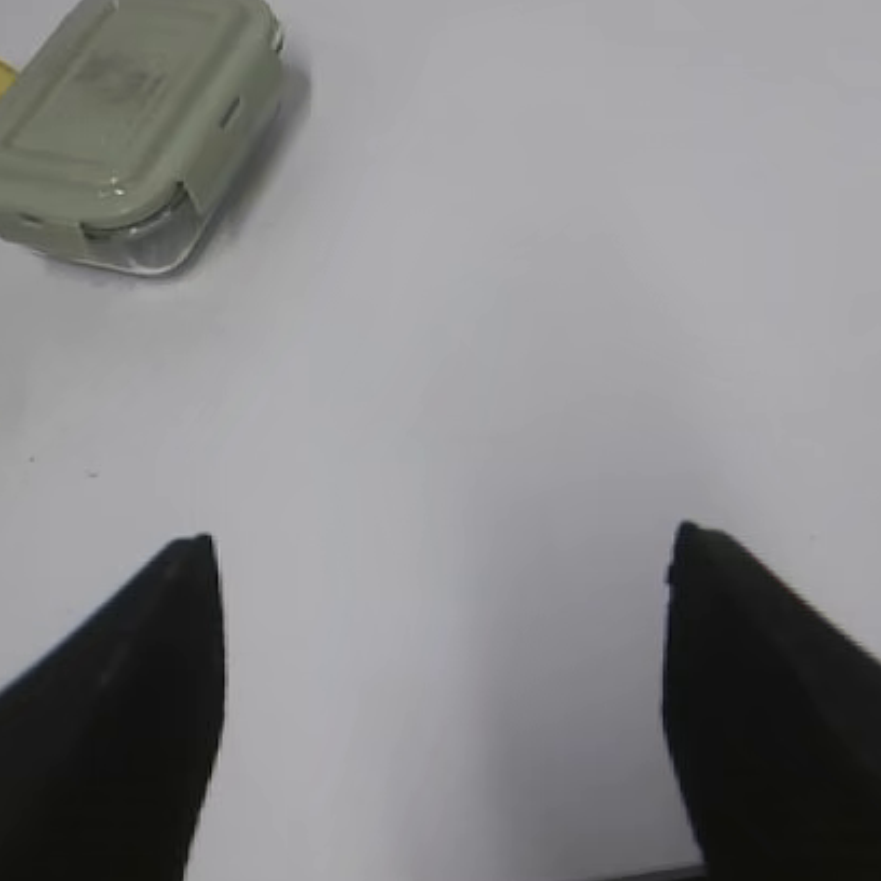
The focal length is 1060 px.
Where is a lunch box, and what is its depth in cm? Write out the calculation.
Position in the image: (122, 119)
Endpoints: (31, 60), (236, 179)
Size in pixels = sqrt((236 - 31)^2 + (179 - 60)^2) = 237 px
Real size: about 10.4 cm
Depth = focal length * real size / size in pixels = 1060 * 10.4 / 237 = 46.5 cm
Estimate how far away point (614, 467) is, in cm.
37.9
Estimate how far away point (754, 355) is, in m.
0.40
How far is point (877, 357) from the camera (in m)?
0.39
